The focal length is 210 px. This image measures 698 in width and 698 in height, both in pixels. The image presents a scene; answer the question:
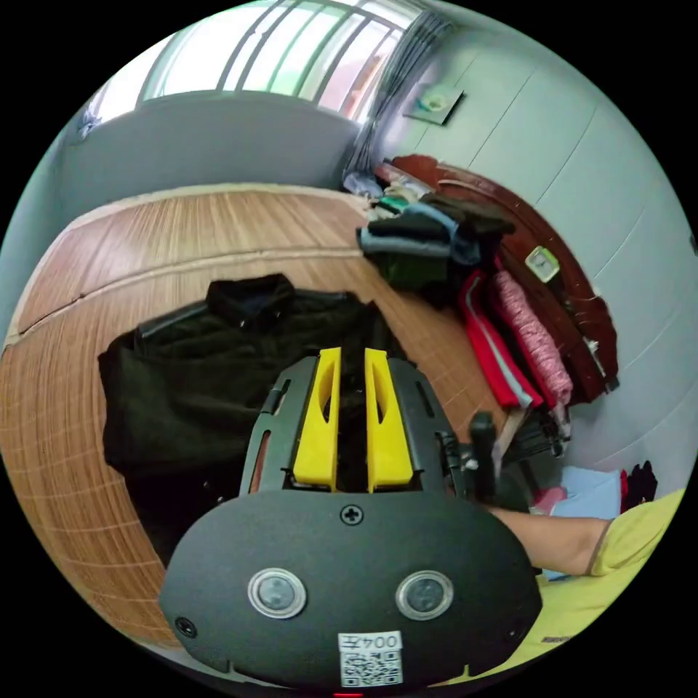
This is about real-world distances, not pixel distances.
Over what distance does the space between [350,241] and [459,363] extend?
0.85 metres

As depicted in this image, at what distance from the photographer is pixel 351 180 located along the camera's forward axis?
6.624 ft

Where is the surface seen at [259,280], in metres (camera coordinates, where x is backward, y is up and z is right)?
(-0.583, 0.235, -0.286)

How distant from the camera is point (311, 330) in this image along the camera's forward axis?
1.856 ft

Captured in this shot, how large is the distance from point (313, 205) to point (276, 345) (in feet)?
4.21

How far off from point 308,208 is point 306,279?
846 millimetres

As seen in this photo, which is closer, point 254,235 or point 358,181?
point 254,235

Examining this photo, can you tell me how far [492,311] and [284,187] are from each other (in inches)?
69.20

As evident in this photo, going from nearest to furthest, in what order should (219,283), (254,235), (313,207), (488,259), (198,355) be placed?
(198,355) → (219,283) → (254,235) → (488,259) → (313,207)

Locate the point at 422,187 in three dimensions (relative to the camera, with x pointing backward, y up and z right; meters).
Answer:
(-1.153, 1.220, 0.526)

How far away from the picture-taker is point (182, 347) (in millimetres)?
389

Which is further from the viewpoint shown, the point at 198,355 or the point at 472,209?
the point at 472,209

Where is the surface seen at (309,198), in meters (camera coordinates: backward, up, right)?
(-1.296, 1.200, -0.317)

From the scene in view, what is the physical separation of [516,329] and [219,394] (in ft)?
4.03

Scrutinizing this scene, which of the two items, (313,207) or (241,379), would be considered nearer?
(241,379)

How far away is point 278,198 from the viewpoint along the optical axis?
111.3 cm

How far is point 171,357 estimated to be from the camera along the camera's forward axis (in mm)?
363

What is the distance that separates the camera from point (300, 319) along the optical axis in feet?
1.88

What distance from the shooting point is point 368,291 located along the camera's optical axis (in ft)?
2.71

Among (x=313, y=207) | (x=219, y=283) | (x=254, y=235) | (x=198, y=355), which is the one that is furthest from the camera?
(x=313, y=207)

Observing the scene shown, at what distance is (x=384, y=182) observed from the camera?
2058 mm

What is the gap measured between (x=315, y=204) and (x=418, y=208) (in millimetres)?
778

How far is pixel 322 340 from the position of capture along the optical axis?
21.96 inches
